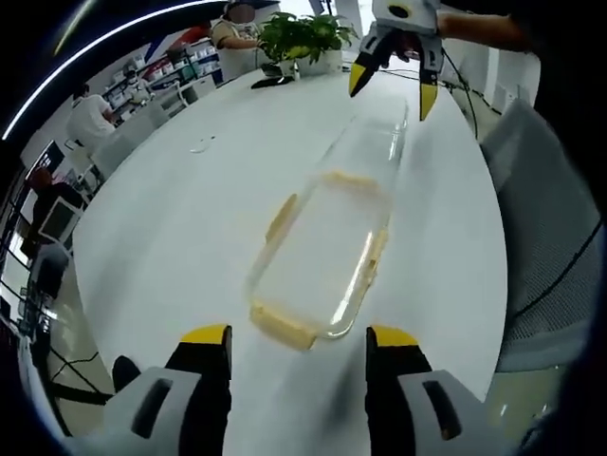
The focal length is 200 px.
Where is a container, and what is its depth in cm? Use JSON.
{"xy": [313, 271], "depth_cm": 19.2}
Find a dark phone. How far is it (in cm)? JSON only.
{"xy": [272, 81], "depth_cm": 62.8}
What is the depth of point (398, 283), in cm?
17.1
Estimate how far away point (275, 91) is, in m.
0.547
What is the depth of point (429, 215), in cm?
20.4
